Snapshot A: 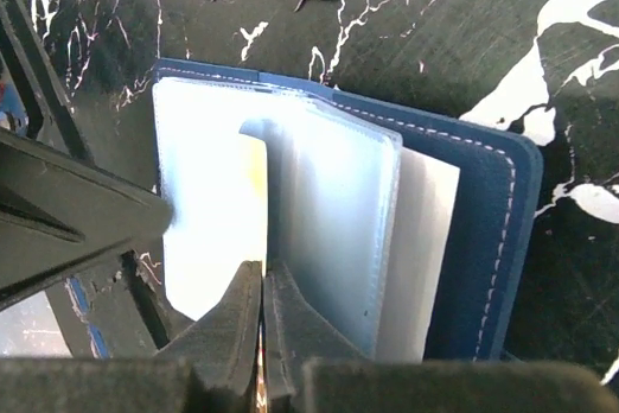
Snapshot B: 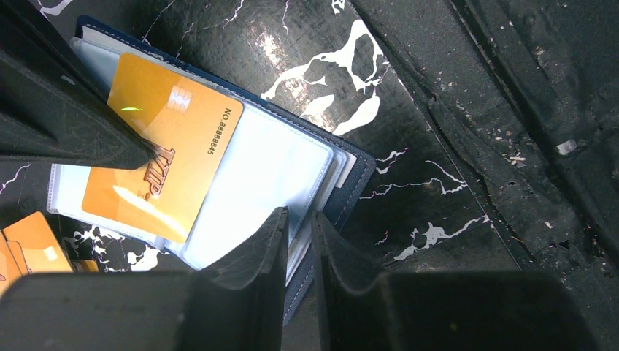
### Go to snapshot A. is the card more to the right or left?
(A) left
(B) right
B

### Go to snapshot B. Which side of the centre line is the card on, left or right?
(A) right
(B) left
B

